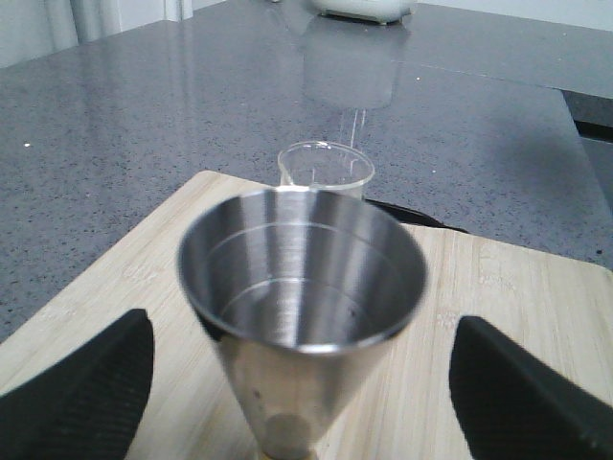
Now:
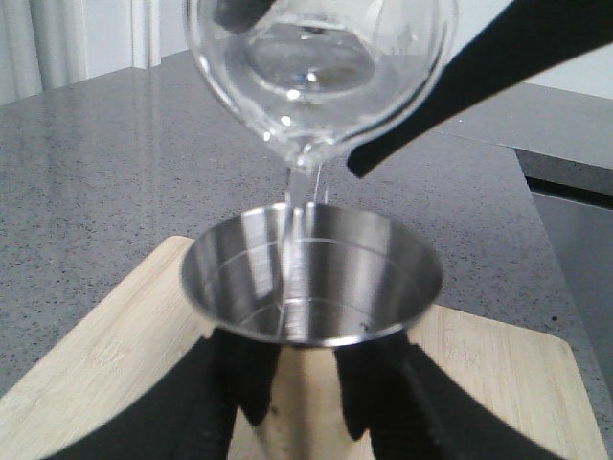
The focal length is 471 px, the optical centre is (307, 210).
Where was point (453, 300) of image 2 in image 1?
[490, 234]
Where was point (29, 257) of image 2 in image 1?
[67, 191]
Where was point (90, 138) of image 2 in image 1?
[124, 86]
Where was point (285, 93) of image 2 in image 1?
moved
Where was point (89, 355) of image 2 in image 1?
[124, 273]
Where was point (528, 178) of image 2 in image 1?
[577, 121]
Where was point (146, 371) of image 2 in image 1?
[177, 288]
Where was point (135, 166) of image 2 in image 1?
[168, 110]
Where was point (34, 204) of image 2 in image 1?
[72, 145]
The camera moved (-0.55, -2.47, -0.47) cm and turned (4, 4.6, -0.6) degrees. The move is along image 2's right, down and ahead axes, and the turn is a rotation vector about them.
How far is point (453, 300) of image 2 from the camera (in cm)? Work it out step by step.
Same point in image 1: (490, 234)
Lens distortion: small
With the camera's turn undone = (490, 234) rotated by (-4, -4.6, 0.6) degrees = (448, 268)
Shift in y = 268 - 300 = -32 px
Pixels from centre = 268 - 210 = 58 px
Depth = (focal length * move down - pixels from centre * move ahead) / shift = (471 * (-2.47) - 58 * (-0.47)) / (-32) = (-1163.37 - (-27.26)) / (-32) = -1136.11 / (-32) = 35.5 cm
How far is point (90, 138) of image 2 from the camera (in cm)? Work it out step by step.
Same point in image 1: (124, 86)
Lens distortion: small
With the camera's turn undone = (124, 86) rotated by (-4, -4.6, 0.6) degrees = (84, 115)
Shift in y = 115 - 138 = -23 px
Pixels from centre = 115 - 210 = -95 px
Depth = (focal length * move down - pixels from centre * move ahead) / shift = (471 * (-2.47) - (-95) * (-0.47)) / (-23) = (-1163.37 - 44.65) / (-23) = -1208.02 / (-23) = 52.5 cm
